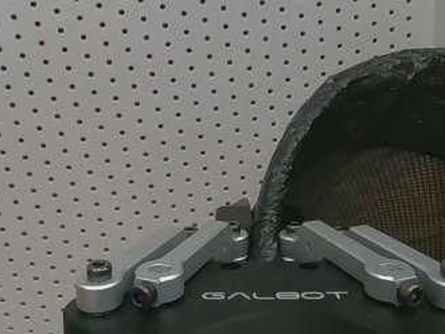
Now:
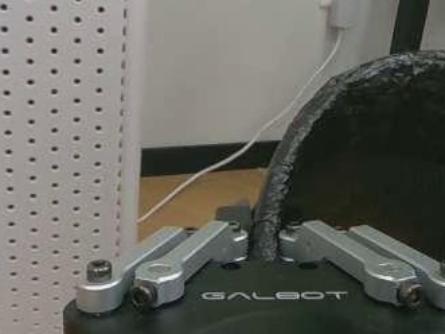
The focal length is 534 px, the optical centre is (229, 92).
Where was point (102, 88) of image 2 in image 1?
hidden
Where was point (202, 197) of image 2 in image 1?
hidden
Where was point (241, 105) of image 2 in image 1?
out of view
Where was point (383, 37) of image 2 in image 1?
out of view
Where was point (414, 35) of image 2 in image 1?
out of view
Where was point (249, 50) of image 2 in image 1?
out of view
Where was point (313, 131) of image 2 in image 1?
on the gripper
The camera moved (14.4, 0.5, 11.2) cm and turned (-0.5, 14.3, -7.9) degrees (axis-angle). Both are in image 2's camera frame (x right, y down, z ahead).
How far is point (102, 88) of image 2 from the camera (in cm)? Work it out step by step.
Match in image 1: hidden, so can't triangulate
Estimated depth ≈ 42.6 cm
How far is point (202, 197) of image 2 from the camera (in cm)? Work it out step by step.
Match in image 1: hidden, so can't triangulate
Estimated depth ≈ 101.9 cm
